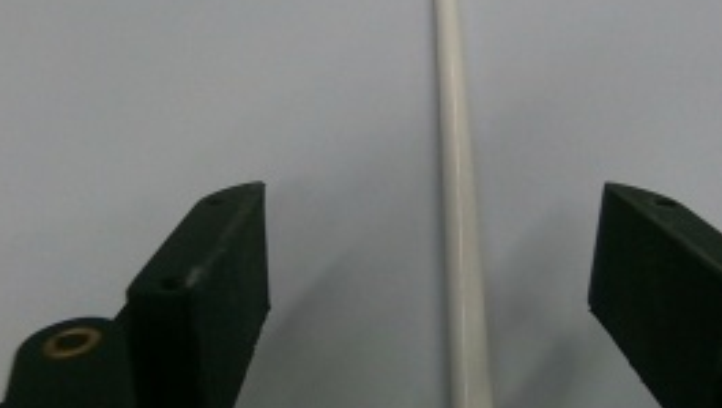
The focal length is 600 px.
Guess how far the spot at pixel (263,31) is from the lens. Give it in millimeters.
149 mm
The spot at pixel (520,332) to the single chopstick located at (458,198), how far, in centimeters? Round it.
3 cm
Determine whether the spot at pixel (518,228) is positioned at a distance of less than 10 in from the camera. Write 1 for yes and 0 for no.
1
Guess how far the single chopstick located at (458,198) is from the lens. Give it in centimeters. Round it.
13 cm
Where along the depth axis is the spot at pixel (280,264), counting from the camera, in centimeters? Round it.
12 cm
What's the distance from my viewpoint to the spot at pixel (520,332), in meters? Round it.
0.11 m
